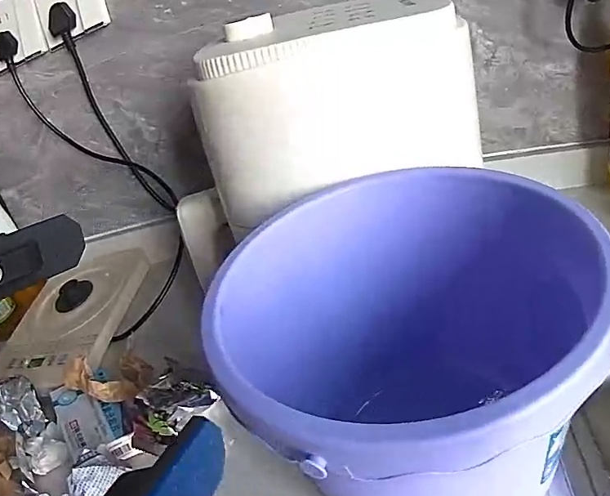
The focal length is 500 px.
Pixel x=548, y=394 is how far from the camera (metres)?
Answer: 0.143 m.
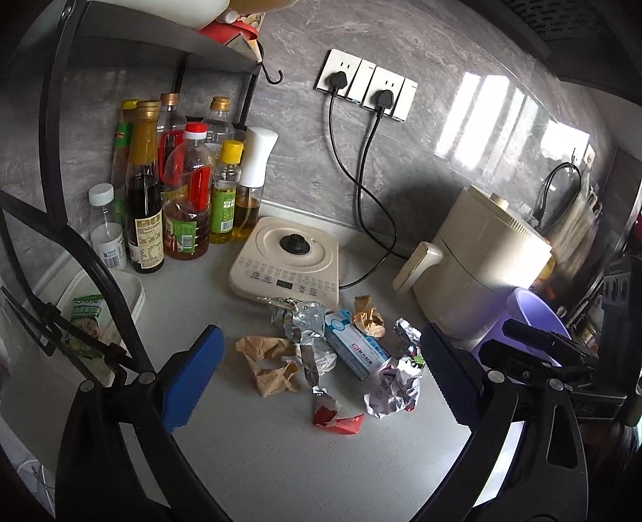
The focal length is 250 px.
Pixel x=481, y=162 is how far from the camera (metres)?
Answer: 0.441 m.
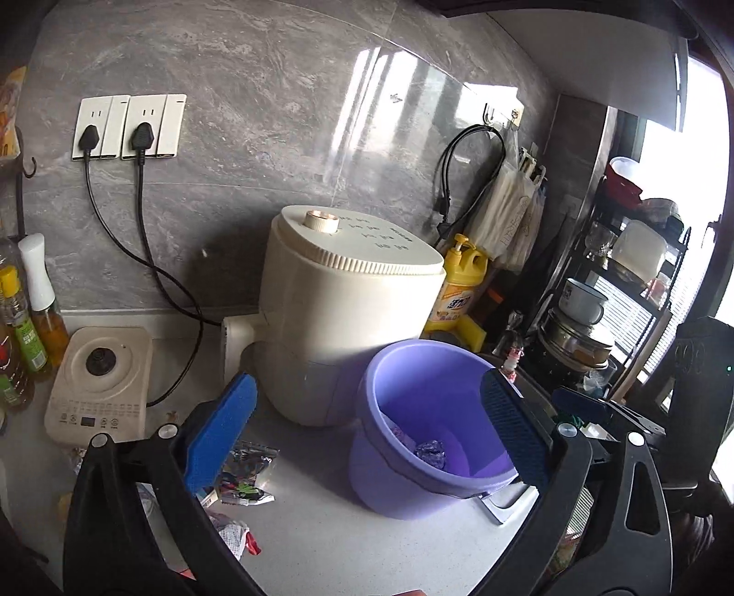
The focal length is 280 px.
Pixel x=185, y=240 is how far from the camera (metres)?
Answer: 0.357 m.
